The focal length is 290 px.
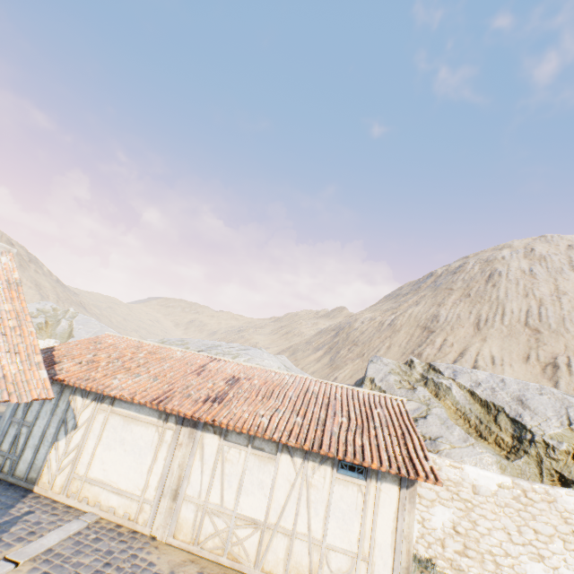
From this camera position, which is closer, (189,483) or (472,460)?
(189,483)

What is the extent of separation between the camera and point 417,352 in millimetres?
41812

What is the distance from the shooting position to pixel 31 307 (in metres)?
32.0

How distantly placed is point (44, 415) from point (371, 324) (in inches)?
2221

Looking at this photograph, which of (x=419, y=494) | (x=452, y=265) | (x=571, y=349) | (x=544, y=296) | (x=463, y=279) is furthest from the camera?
(x=452, y=265)

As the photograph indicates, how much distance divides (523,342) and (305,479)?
42194 mm

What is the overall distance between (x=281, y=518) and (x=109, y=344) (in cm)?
852

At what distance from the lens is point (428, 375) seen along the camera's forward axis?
58.3ft

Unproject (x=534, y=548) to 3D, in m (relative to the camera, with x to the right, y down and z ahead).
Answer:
(7.20, 7.62, 8.37)

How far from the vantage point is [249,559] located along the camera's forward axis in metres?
6.68

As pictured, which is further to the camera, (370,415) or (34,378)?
(370,415)

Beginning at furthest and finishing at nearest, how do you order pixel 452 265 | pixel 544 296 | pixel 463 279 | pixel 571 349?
pixel 452 265
pixel 463 279
pixel 544 296
pixel 571 349

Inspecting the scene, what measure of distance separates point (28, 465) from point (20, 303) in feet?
16.3

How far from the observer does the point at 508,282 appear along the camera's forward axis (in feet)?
168

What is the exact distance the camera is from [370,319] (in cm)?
6212

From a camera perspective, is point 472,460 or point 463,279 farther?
point 463,279

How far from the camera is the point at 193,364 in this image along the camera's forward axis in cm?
1032

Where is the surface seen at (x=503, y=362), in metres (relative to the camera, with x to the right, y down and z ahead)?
(25.52, 8.93, 33.81)

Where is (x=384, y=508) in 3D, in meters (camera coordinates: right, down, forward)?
(2.25, 5.11, 6.63)

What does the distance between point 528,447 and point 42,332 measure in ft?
117

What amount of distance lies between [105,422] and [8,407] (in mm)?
3391

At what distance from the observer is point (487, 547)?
27.9 ft

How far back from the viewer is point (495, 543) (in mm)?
8516
